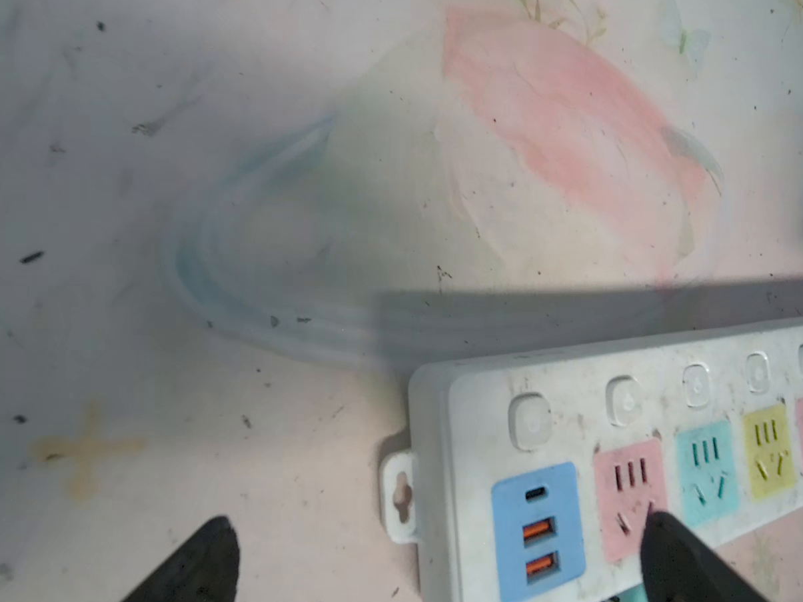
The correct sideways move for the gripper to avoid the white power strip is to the left.
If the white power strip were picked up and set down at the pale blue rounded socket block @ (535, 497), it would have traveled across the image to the left.
